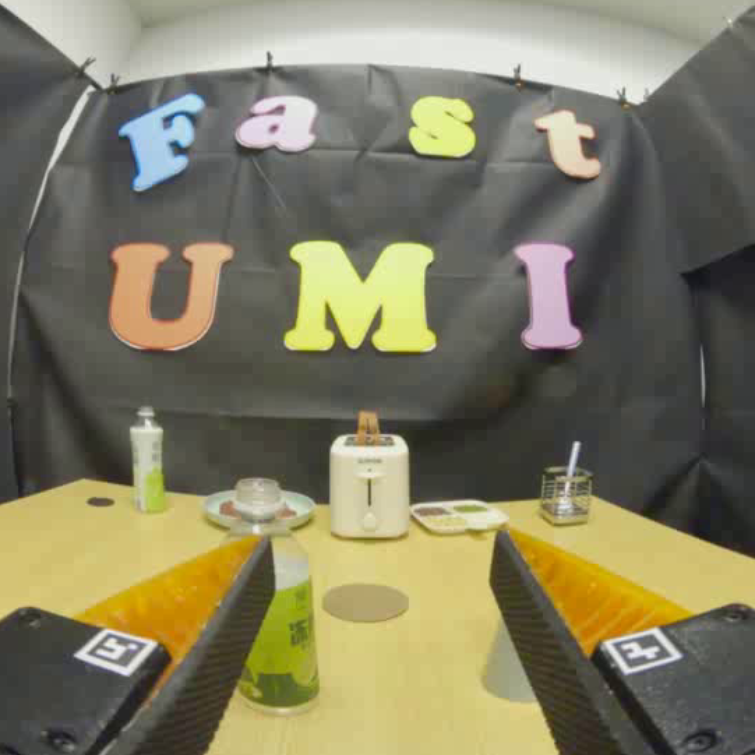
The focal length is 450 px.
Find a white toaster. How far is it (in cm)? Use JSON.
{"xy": [369, 484], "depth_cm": 63.8}
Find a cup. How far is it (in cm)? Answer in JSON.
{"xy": [508, 666], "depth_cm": 22.9}
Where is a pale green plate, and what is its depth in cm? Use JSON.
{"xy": [299, 505], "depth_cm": 74.1}
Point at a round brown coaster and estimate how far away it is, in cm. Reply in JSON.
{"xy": [364, 603], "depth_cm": 40.5}
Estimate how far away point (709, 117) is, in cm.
78.3
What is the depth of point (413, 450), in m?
0.94
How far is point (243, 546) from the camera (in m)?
0.14
